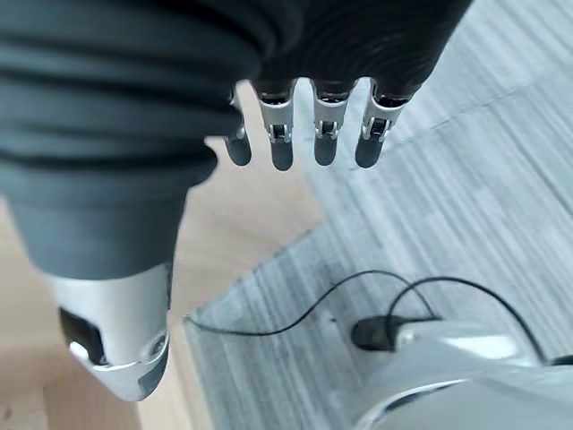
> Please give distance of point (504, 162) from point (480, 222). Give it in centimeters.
about 14.1 centimeters
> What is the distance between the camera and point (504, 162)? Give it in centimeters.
about 58.7 centimeters
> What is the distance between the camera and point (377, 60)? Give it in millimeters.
about 72 millimeters
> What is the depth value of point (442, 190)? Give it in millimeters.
about 604 millimeters
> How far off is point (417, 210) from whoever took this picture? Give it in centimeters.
about 60.6 centimeters
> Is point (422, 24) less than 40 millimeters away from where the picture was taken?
no
